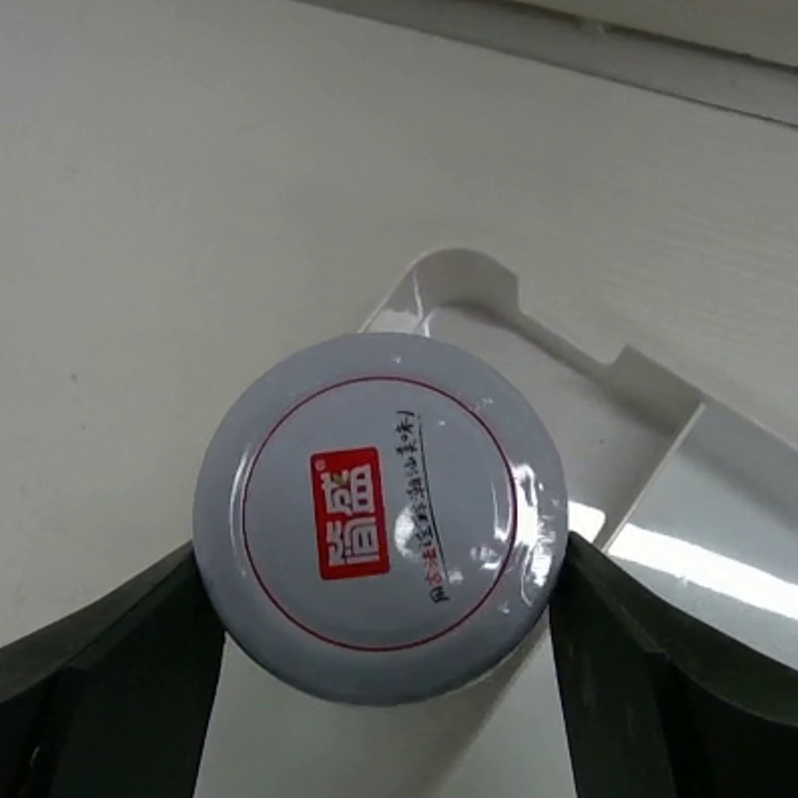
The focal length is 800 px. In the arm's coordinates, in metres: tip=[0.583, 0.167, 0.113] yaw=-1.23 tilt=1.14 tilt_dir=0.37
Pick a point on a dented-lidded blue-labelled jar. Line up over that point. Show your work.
Dented-lidded blue-labelled jar: at (383, 508)
Where the gripper would land: (389, 551)
Gap right in the picture ≈ 0.002 m
Gap up in the picture ≈ 0.002 m
Picture right, in the arm's axes = (cos(yaw), sin(yaw)) = (cos(-1.23), sin(-1.23)) = (0.334, -0.942)
Picture up, in the arm's axes = (-sin(yaw), cos(yaw)) = (0.942, 0.334)
Move = gap right × picture right + gap up × picture up = 0.002 × (0.334, -0.942) + 0.002 × (0.942, 0.334) = (0.003, -0.001) m
New position = tip + move = (0.583, 0.167) + (0.003, -0.001) = (0.586, 0.166) m
Length of the move = √(0.003² + (-0.001)²) = 0.003 m
Lined up to begin with (within 0.02 m)? 0.003 < 0.02, so yes
